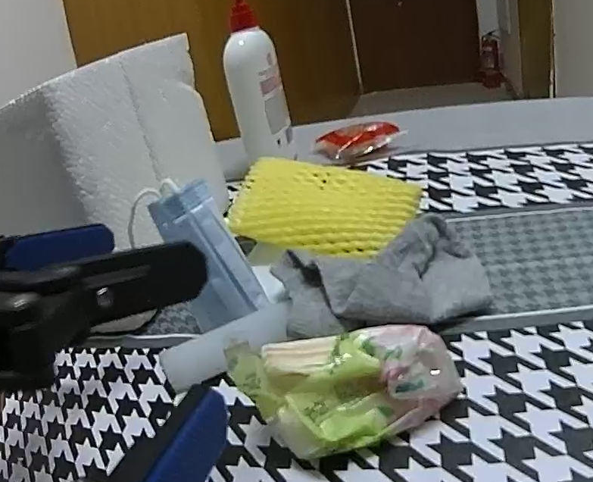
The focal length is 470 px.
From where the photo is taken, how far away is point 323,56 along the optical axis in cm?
278.3

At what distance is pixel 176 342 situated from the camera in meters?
0.268

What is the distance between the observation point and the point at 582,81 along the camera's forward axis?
4.555ft

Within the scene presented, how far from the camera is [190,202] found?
239 millimetres

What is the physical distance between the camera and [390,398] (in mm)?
163

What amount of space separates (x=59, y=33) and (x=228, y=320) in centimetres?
169.5

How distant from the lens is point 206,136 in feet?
1.257

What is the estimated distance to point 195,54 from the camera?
143.8 centimetres

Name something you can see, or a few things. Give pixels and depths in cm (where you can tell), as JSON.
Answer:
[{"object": "green-and-pink tissue packet", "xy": [348, 385], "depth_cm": 16.4}, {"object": "yellow foam net", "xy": [324, 204]}, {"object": "houndstooth tablecloth", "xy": [569, 424], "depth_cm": 14.8}, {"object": "white pump bottle", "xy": [257, 90], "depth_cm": 41.9}, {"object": "grey cloth", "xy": [411, 279], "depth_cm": 22.1}, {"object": "red snack packet", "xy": [360, 137], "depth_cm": 42.8}]

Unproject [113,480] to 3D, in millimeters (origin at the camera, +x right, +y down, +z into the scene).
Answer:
(-39, 45, 78)

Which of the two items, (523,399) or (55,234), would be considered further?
(55,234)

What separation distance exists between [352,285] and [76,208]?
0.161m

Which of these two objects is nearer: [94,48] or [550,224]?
[550,224]

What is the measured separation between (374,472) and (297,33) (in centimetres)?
242.7

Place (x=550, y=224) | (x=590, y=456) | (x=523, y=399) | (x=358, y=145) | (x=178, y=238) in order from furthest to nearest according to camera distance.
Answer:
(x=358, y=145), (x=550, y=224), (x=178, y=238), (x=523, y=399), (x=590, y=456)

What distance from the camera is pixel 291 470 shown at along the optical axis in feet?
0.567

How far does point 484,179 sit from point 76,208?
293 mm

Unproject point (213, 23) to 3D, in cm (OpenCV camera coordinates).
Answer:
(-31.6, -72.3, 144.7)
